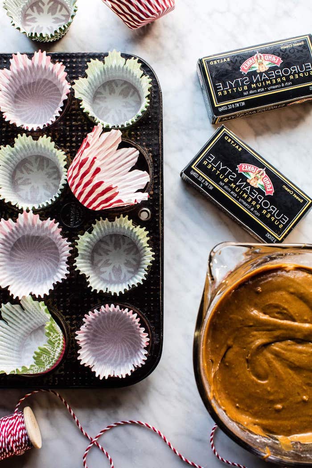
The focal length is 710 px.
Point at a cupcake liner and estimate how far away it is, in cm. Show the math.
Location: (106, 172)
Endpoints: (86, 137), (125, 205)
Apparent size = √((125 - 86)² + (205 - 137)²) = 78 px
Actual size ≈ 7.3 cm
Depth = focal length · actual size / apparent size = 710 · 7.3 / 78 = 66.4 cm
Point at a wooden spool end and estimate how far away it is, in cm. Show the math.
Location: (32, 428)
Endpoints: (26, 406), (38, 448)
Apparent size = √((38 - 26)² + (448 - 406)²) = 44 px
Actual size ≈ 4.2 cm
Depth = focal length · actual size / apparent size = 710 · 4.2 / 44 = 67.8 cm
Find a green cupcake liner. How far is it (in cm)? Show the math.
Location: (114, 255)
Endpoints: (87, 279), (145, 229)
Apparent size = √((145 - 87)² + (279 - 229)²) = 77 px
Actual size ≈ 7.6 cm
Depth = focal length · actual size / apparent size = 710 · 7.6 / 77 = 70.1 cm
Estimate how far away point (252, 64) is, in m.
0.718
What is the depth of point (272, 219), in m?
0.709
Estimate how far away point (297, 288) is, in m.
0.638
